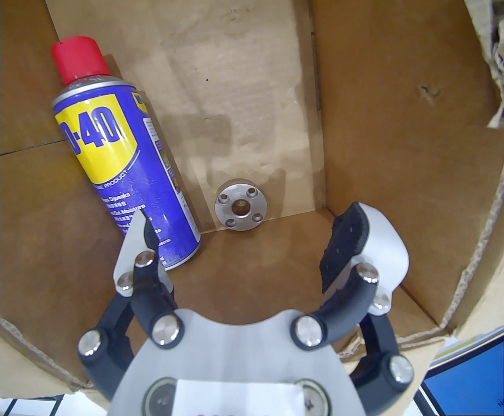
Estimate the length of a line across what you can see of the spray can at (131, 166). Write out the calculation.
Real span ≈ 19.4 cm
Edge pixels: (59, 41), (185, 261)
Span in pixels = sqrt((185 - 59)^2 + (261 - 41)^2) = 254 px
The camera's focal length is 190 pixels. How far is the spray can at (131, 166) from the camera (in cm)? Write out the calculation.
Distance from the camera = focal length * real span / span in pixels = 190 * 19.4 / 254 = 14.5 cm
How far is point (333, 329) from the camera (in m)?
0.056
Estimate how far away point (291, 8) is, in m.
0.145
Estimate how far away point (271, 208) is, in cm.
22.4
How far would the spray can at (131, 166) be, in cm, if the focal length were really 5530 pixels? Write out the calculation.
Distance from the camera = focal length * real span / span in pixels = 5530 * 19.4 / 254 = 422.4 cm
